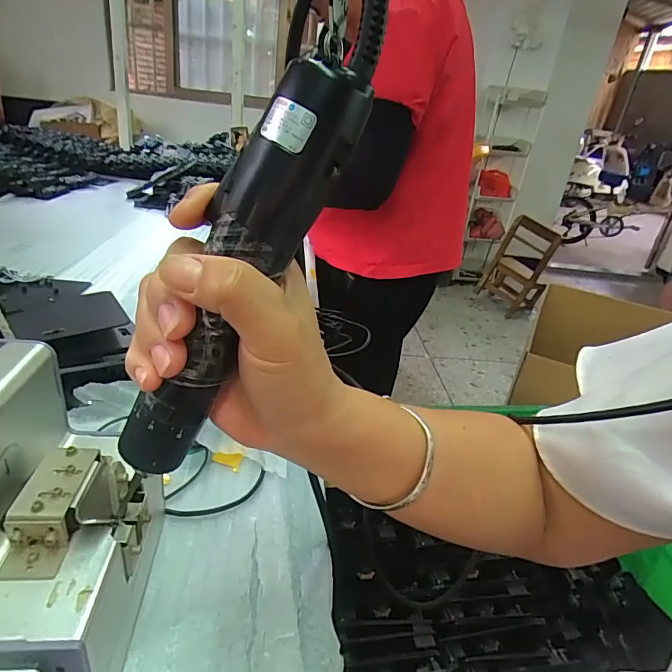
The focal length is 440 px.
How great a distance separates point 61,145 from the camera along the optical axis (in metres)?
1.375

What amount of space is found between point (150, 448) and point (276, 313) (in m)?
0.092

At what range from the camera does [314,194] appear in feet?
0.616

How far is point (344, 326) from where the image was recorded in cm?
57.9

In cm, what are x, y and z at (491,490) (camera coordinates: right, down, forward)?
(9.7, 9.5, 28.4)

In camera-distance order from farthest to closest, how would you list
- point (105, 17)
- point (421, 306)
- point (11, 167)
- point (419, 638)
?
1. point (105, 17)
2. point (11, 167)
3. point (421, 306)
4. point (419, 638)

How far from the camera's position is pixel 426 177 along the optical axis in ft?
2.454

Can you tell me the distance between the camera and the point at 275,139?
0.169 metres

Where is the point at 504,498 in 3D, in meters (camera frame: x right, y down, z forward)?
(0.107, 0.102, 0.288)

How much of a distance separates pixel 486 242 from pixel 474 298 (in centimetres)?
39.0

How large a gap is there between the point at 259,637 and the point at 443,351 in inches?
76.34

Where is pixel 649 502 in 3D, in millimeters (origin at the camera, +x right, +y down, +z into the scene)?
(171, 91, 251)

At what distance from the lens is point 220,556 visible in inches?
11.99

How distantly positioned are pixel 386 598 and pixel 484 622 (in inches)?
4.80

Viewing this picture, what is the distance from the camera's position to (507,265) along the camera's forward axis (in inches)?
102.12

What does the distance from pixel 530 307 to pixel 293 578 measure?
8.379 ft

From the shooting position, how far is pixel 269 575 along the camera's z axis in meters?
0.295

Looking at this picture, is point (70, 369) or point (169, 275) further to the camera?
point (70, 369)

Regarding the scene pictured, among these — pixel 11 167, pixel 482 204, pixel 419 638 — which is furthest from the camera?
pixel 482 204

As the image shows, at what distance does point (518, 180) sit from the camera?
99.69 inches

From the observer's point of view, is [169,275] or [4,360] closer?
[169,275]

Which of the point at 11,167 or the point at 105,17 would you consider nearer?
the point at 11,167

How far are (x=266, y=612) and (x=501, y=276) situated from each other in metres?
2.717
